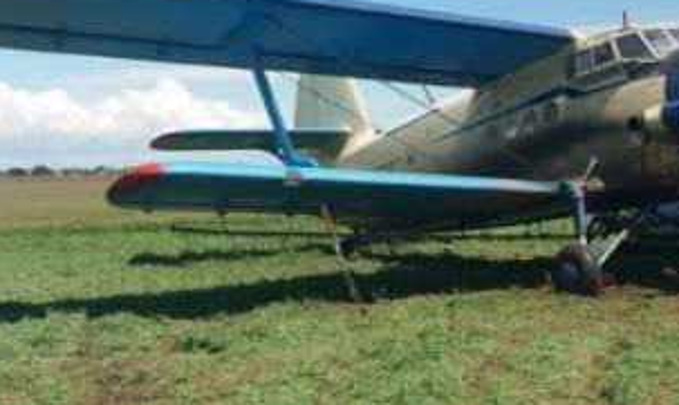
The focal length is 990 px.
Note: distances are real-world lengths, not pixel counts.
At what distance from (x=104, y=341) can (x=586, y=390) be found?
498cm

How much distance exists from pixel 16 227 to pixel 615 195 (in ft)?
62.3

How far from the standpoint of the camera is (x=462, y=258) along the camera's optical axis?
54.7 feet

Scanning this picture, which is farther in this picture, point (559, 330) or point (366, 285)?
point (366, 285)

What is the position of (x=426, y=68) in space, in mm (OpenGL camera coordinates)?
(1359, 2095, -15321)

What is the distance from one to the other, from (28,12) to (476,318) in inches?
248

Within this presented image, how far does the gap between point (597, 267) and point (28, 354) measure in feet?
20.3

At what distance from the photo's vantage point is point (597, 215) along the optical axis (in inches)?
548

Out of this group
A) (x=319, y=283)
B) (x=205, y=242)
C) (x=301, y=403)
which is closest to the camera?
(x=301, y=403)

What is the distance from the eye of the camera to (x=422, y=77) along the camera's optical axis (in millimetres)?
15782

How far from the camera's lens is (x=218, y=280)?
1448cm

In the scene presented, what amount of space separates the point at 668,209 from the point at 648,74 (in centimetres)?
339

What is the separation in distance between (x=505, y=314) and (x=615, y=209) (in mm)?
3649

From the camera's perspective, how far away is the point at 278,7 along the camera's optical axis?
12659 mm

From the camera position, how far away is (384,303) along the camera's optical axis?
1173cm

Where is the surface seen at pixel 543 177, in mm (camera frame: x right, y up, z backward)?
(2776, 330, -13280)

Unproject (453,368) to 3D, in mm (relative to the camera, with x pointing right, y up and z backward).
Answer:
(888, -1281, -7676)

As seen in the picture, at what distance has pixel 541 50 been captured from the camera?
13.7m

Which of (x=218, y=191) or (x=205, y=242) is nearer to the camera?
(x=218, y=191)

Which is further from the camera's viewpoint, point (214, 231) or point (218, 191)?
point (214, 231)

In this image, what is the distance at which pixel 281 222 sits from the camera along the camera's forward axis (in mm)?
24392

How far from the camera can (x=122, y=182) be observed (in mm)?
11360

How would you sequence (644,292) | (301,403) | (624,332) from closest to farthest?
1. (301,403)
2. (624,332)
3. (644,292)
